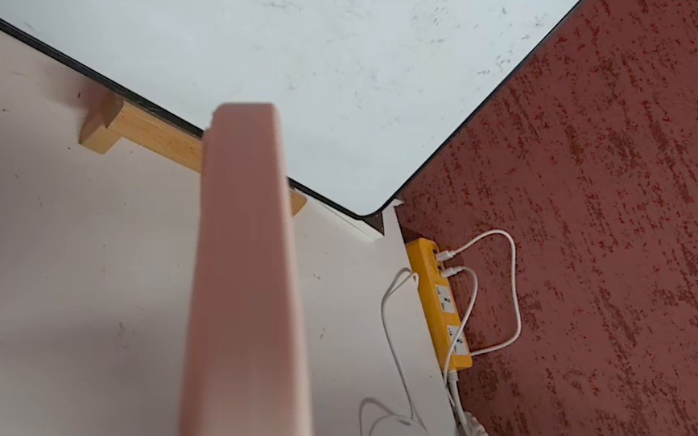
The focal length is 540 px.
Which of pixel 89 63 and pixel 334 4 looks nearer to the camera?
pixel 89 63

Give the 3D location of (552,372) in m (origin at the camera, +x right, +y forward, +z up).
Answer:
(0.234, 0.742, -0.169)

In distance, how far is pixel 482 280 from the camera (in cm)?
78.5

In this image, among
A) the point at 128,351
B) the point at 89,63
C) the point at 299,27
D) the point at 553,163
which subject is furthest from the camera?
the point at 553,163

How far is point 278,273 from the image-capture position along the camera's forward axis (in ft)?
0.216

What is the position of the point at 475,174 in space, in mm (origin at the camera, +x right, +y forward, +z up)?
(165, 797, 60)

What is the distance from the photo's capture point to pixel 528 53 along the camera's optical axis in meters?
0.518

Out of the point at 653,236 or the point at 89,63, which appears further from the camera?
the point at 653,236

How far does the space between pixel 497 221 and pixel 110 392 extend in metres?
0.578

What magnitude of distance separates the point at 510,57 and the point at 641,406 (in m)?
0.413

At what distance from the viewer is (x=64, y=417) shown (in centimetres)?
29.0

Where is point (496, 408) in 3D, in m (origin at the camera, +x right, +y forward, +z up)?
(0.176, 0.774, -0.222)

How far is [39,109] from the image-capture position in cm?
32.3

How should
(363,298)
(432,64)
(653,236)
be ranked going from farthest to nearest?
(653,236), (363,298), (432,64)

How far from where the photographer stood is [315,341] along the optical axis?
0.520 meters

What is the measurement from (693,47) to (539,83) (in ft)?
0.517

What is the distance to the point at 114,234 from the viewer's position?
35.3 centimetres

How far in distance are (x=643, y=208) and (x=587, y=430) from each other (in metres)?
0.249

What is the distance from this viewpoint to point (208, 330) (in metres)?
0.060

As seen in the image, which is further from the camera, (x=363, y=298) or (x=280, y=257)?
(x=363, y=298)

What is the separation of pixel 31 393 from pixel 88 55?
0.183 metres

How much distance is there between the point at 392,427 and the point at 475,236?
0.293m

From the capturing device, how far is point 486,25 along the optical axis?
1.524ft
